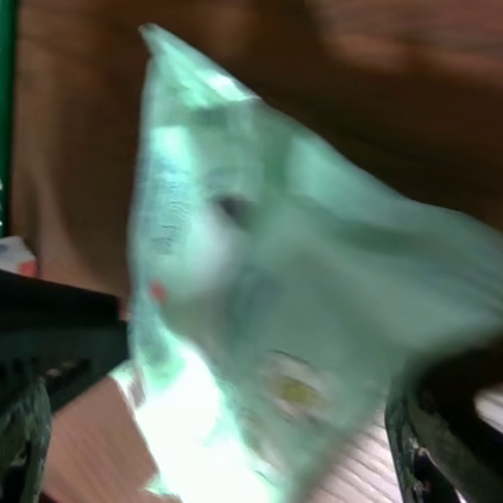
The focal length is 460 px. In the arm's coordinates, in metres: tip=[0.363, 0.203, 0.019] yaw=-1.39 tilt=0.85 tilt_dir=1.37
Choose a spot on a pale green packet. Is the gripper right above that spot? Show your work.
Pale green packet: pixel (319, 281)
Spot straight below the gripper: (266, 389)
Gap right in the image ≈ 0.011 m
Gap up in the image ≈ 0.027 m
Image right, in the arm's axes = (cos(yaw), sin(yaw)) = (cos(-1.39), sin(-1.39)) = (0.180, -0.984)
Image up, in the arm's axes = (-sin(yaw), cos(yaw)) = (0.984, 0.180)
Move = gap right × image right + gap up × image up = 0.011 × (0.180, -0.984) + 0.027 × (0.984, 0.180) = (0.029, -0.006) m
Goal = tip + move = (0.363, 0.203) + (0.029, -0.006) = (0.392, 0.197) m
Distance to move = √(0.029² + (-0.006)²) = 0.030 m
Lined up (within 0.02 m)? 0.030 ≥ 0.02, so no
